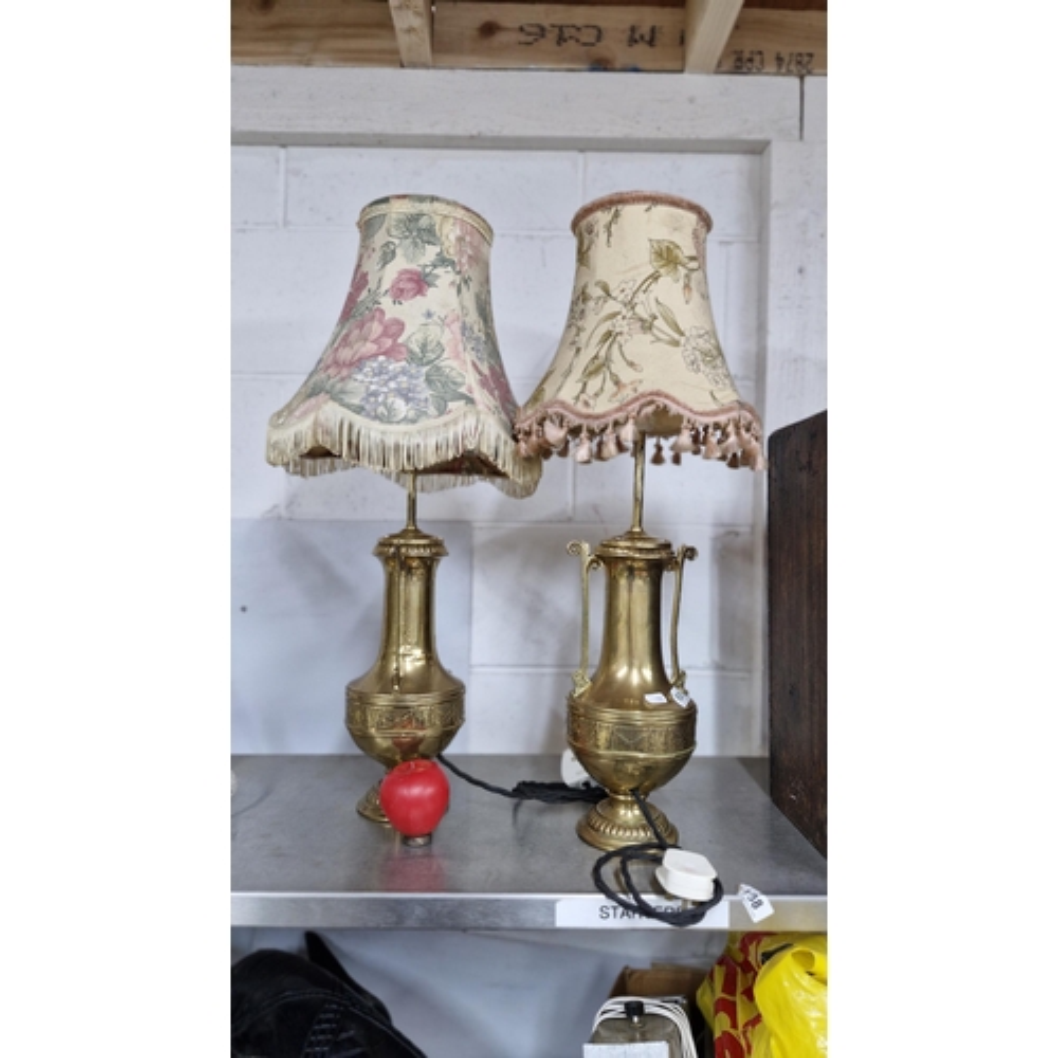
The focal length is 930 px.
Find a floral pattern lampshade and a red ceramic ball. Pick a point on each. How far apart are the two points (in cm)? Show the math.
Floral pattern lampshade: at (411, 362), depth ≈ 94.5 cm
Red ceramic ball: at (415, 796), depth ≈ 97.8 cm
Gap in the image plane ≈ 44.9 cm
Depth gap = 97.8 - 94.5 = 3.3 cm
Straight-line distance = √(gap in the image plane² + depth gap²) = √(44.9² + 3.3²) = 45.0 cm
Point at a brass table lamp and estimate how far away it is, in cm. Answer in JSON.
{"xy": [610, 415], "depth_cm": 89.7}
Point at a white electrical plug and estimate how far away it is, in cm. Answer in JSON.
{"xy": [686, 874], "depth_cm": 88.1}
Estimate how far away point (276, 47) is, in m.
1.37
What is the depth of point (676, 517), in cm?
139.2
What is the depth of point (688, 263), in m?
0.95
